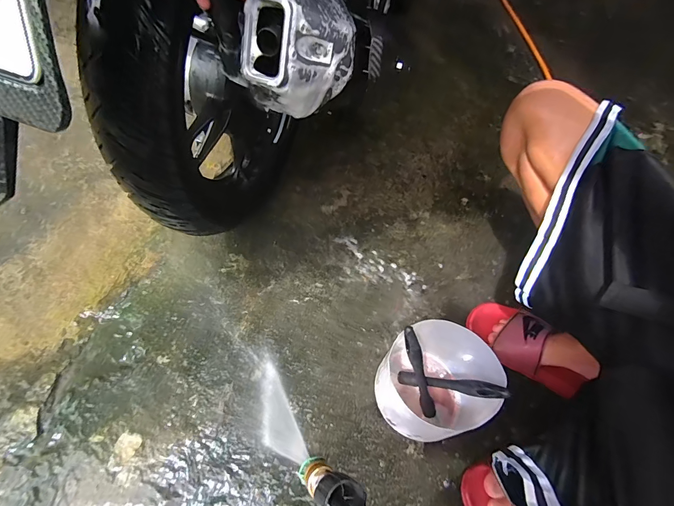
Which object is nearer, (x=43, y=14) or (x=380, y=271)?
(x=43, y=14)

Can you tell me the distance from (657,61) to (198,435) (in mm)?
1944

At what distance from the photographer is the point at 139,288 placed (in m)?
0.647

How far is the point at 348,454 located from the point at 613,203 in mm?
502

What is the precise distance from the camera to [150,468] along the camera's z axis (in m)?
0.491

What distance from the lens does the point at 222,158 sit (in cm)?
83.9

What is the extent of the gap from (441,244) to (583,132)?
13.91 inches

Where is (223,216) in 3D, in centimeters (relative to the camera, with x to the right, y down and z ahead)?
(-19.3, -6.2, 56.9)

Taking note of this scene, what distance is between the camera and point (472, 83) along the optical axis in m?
1.106

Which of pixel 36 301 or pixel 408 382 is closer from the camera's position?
pixel 408 382

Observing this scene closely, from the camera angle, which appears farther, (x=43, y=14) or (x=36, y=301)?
(x=36, y=301)

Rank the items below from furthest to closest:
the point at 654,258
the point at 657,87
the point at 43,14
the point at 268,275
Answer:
1. the point at 657,87
2. the point at 268,275
3. the point at 654,258
4. the point at 43,14

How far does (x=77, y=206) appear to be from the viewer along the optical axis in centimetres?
73.7

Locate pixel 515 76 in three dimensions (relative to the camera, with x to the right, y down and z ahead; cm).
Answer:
(61.6, -60.9, 115.9)

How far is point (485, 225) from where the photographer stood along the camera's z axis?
79.8 centimetres

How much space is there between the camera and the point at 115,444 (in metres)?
0.506

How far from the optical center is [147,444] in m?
0.508

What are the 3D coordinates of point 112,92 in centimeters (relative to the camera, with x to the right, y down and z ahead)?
(-22.6, -16.1, 33.9)

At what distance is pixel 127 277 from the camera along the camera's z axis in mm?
658

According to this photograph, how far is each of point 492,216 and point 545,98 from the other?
1.200ft

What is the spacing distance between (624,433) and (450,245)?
1.664ft

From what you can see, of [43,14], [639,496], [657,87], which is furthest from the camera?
[657,87]

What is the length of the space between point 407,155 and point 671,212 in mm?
572
